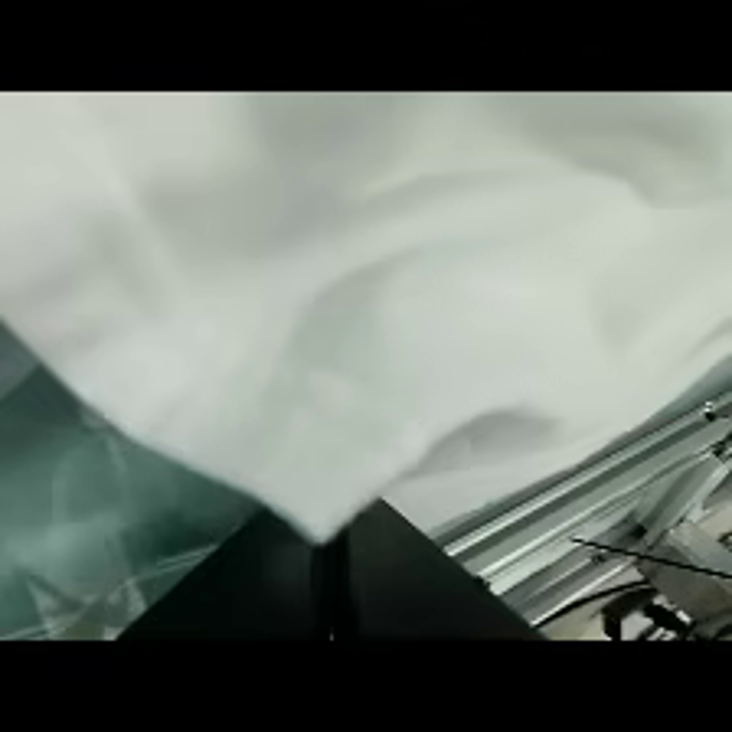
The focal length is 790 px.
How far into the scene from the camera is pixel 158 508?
0.514 feet

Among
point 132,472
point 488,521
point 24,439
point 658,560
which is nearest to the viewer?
point 24,439

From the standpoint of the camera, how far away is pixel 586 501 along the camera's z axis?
301 mm

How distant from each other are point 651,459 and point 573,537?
84 mm

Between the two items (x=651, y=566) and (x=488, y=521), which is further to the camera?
(x=651, y=566)

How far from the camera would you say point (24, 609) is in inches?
6.15

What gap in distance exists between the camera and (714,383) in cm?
31.5

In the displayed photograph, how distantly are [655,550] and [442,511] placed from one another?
244 mm

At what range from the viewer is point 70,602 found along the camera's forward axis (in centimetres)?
16.4

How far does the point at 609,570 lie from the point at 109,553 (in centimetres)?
34.1

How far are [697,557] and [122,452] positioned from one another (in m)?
0.38

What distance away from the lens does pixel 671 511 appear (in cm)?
42.4

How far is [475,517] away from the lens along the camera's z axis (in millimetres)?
272

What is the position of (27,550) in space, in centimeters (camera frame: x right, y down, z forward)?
(-5.7, 3.1, 14.3)

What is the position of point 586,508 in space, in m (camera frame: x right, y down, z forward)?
(0.094, 0.050, 0.301)

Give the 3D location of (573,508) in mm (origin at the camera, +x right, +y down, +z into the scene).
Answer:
(88, 49, 298)

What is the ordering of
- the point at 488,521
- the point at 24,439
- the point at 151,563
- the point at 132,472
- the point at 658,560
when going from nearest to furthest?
the point at 24,439 < the point at 132,472 < the point at 151,563 < the point at 488,521 < the point at 658,560

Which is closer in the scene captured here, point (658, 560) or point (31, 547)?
point (31, 547)

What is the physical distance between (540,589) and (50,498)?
0.33 m

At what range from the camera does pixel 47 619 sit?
0.535 feet

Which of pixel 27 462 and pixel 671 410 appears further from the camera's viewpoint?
pixel 671 410

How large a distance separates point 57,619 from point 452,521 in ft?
0.45

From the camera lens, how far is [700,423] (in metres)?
0.33
